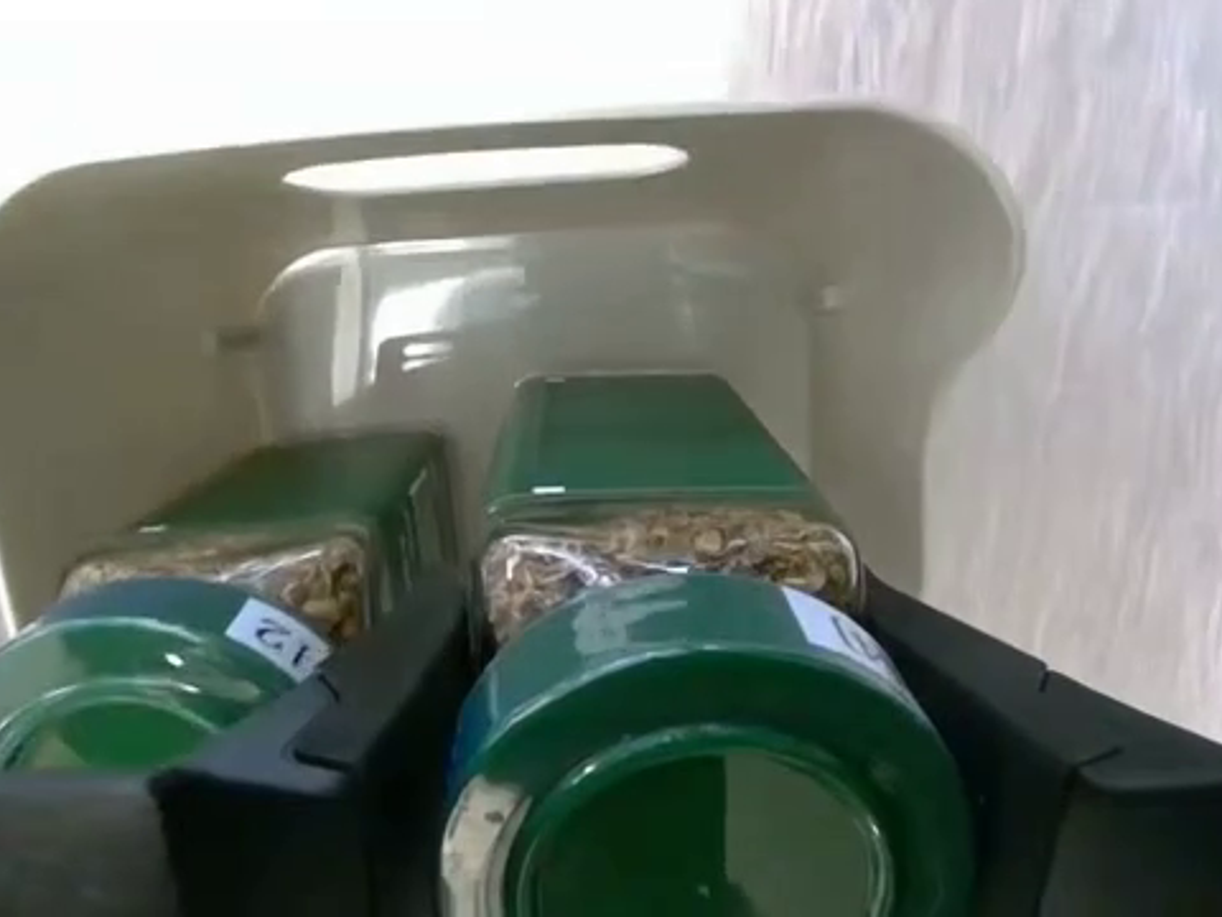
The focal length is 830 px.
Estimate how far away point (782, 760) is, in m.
0.066
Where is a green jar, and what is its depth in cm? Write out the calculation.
Position in the image: (703, 767)
Opposite edges: (454, 745), (940, 745)
Size in pixels = 940 − 454 = 486 px
Actual size ≈ 4.0 cm
Depth = focal length × actual size ÷ size in pixels = 830 × 4.0 ÷ 486 = 6.8 cm
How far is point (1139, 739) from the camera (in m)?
0.062
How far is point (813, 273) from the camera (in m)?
0.173
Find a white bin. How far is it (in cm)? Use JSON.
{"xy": [810, 243], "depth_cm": 17.1}
